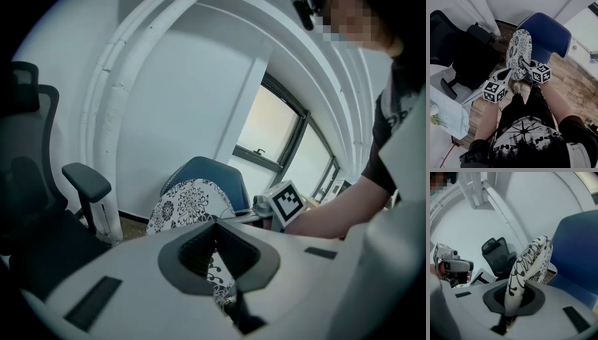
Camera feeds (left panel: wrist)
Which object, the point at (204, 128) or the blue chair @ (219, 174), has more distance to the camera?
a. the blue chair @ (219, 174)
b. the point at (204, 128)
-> b
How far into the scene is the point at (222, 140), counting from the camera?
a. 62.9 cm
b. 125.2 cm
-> a
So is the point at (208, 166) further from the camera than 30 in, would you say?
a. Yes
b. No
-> b
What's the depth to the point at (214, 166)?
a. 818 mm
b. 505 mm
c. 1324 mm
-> b
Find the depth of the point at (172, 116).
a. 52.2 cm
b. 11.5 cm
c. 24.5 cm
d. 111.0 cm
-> a
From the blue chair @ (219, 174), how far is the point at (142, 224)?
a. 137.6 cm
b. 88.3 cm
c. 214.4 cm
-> b
